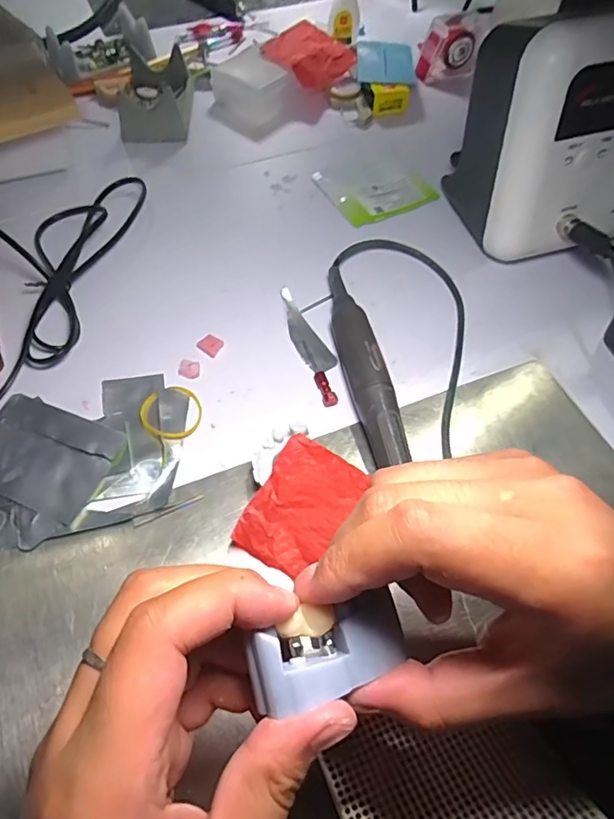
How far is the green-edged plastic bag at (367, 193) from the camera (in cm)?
48.3
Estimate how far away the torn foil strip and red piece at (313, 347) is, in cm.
38.1
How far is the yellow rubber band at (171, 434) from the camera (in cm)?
35.0
